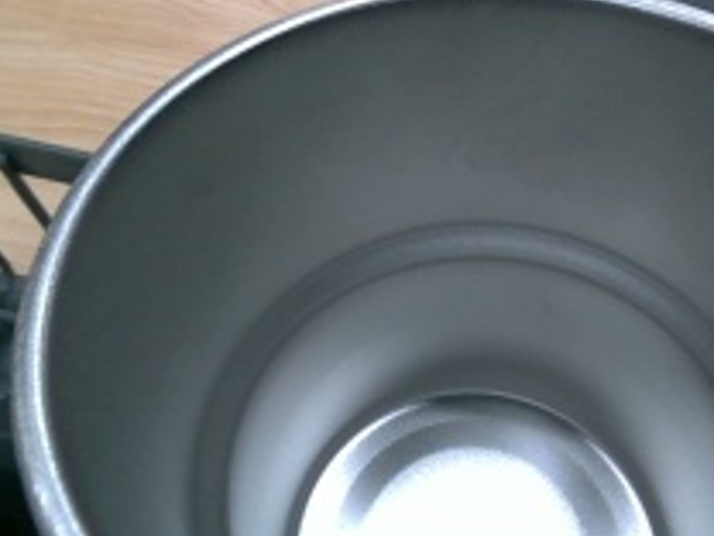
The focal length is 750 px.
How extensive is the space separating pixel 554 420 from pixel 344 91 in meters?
0.061

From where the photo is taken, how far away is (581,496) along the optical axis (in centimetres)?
10.5

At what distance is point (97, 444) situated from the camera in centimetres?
6.2

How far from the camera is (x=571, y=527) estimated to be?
10.4 cm

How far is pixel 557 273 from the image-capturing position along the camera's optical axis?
0.093 meters

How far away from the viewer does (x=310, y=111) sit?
0.261ft

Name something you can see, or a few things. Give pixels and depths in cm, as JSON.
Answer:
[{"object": "round stainless steel cup", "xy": [513, 335], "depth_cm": 10.1}]

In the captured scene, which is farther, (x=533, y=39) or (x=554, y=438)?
(x=554, y=438)

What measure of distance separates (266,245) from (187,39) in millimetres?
260

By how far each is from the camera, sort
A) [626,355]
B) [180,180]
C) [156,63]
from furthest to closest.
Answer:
1. [156,63]
2. [626,355]
3. [180,180]

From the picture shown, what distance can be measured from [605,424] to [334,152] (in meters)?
0.055

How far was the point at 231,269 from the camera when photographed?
8.3 centimetres

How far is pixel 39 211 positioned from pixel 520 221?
11.5 centimetres

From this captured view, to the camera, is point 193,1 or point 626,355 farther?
point 193,1

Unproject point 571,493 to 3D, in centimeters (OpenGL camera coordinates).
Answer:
(3.1, -3.3, -10.6)

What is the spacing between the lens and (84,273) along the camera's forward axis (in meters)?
0.064

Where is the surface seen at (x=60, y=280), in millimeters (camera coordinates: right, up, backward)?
(-23, -1, -61)

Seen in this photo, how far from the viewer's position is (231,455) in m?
0.090
